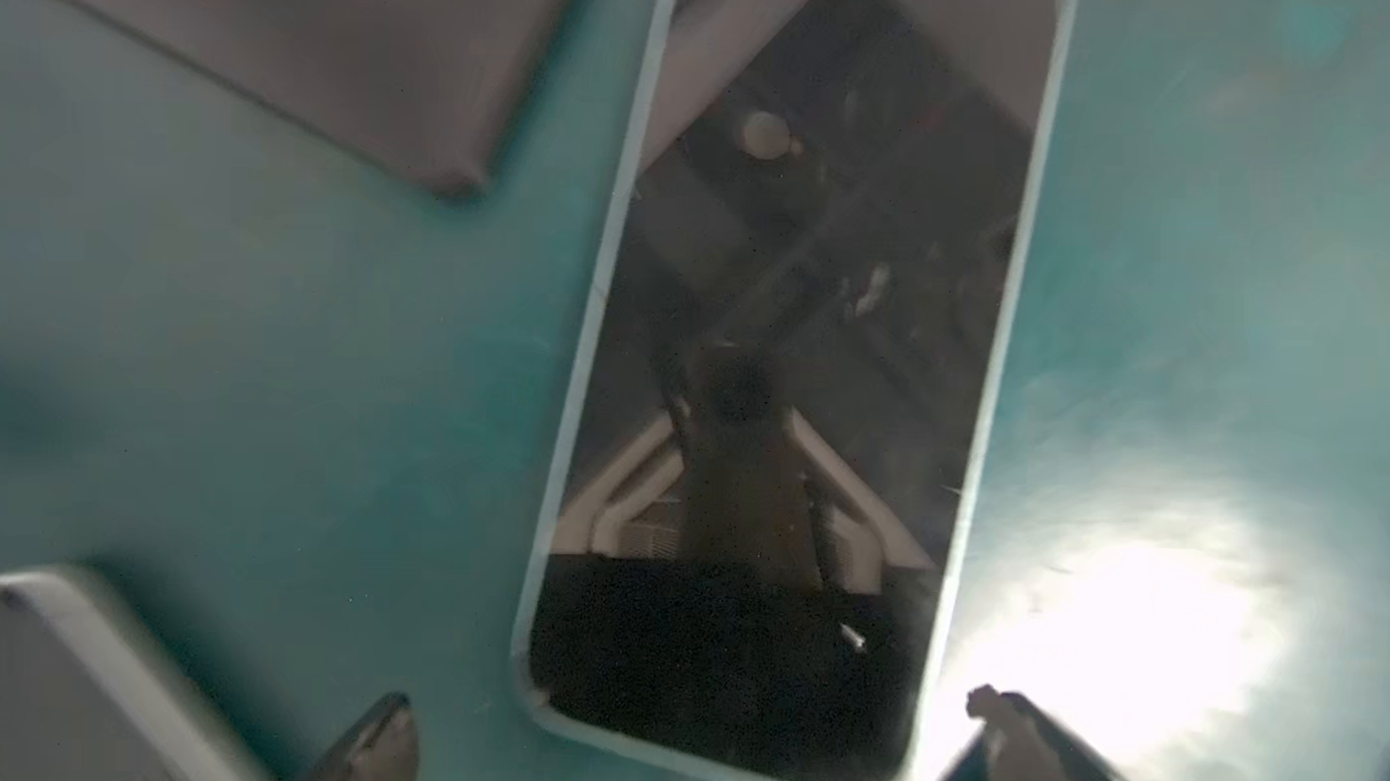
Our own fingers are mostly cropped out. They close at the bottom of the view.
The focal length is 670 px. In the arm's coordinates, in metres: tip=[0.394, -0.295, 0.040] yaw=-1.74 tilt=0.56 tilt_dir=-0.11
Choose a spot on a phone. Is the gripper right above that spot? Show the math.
Phone: pixel (778, 412)
Going straight down, the gripper lands at: (696, 670)
Offset right in the image: about 0.015 m
Offset up in the image: about 0.044 m
Image right, in the arm's axes = (cos(yaw), sin(yaw)) = (cos(-1.74), sin(-1.74)) = (-0.168, -0.986)
Image up, in the arm's axes = (-sin(yaw), cos(yaw)) = (0.986, -0.168)
Move = offset right * image right + offset up * image up = 0.015 * (-0.168, -0.986) + 0.044 * (0.986, -0.168) = (0.041, -0.022) m
New position = tip + move = (0.394, -0.295) + (0.041, -0.022) = (0.435, -0.317) m
Length of the move = sqrt(0.041^2 + (-0.022)^2) = 0.047 m
Lined up (within 0.02 m)? 0.047 >= 0.02, so no
